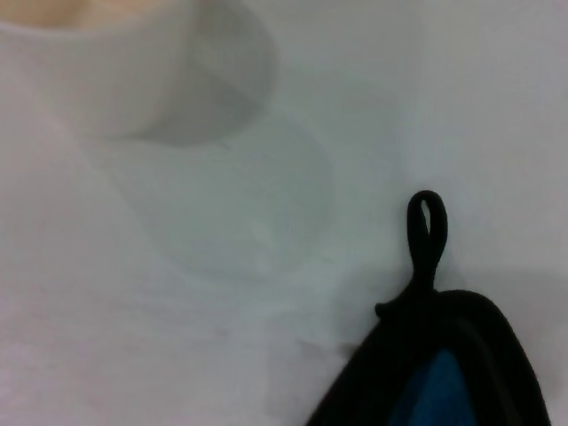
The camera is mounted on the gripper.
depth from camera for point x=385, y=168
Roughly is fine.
22 centimetres.

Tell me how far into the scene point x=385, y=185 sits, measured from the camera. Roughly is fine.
22 centimetres.

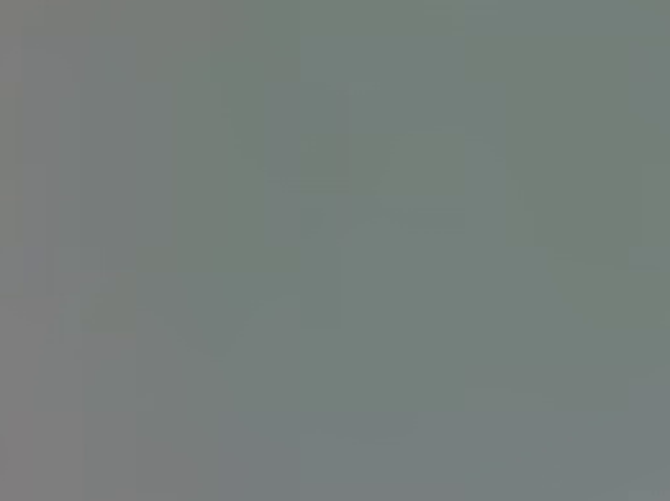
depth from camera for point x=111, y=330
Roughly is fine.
40 centimetres.

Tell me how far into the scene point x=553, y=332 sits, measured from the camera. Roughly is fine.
39 centimetres.

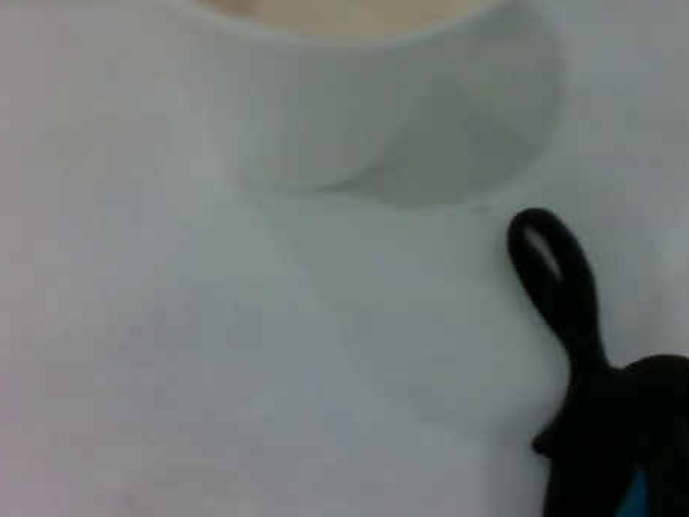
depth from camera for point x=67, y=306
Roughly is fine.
18 centimetres.

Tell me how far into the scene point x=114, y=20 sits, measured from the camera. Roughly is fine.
20 centimetres.

